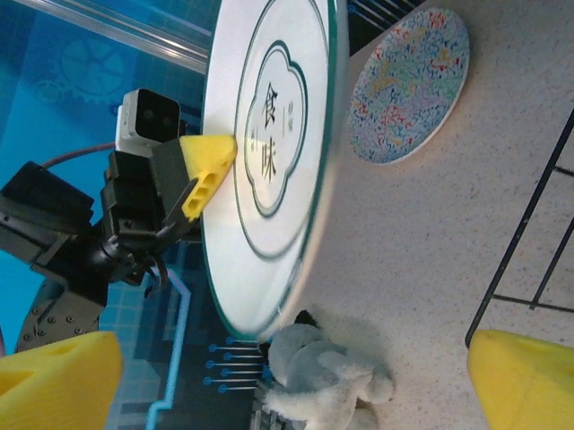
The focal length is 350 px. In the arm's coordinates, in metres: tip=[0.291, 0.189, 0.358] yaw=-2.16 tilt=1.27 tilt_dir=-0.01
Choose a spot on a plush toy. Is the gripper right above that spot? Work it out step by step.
Plush toy: at (326, 377)
Spot straight below the gripper: right of the picture
Gap right in the picture ≈ -0.333 m
Gap up in the picture ≈ 0.008 m
Picture right, in the arm's axes = (cos(yaw), sin(yaw)) = (cos(-2.16), sin(-2.16)) = (-0.556, -0.831)
Picture up, in the arm's axes = (-sin(yaw), cos(yaw)) = (0.831, -0.556)
Move = gap right × picture right + gap up × picture up = -0.333 × (-0.556, -0.831) + 0.008 × (0.831, -0.556) = (0.192, 0.272) m
Goal = tip + move = (0.291, 0.189) + (0.192, 0.272) = (0.483, 0.461) m
Length of the move = √(0.192² + 0.272²) = 0.333 m
Lined up (within 0.02 m)? 0.333 ≥ 0.02, so no
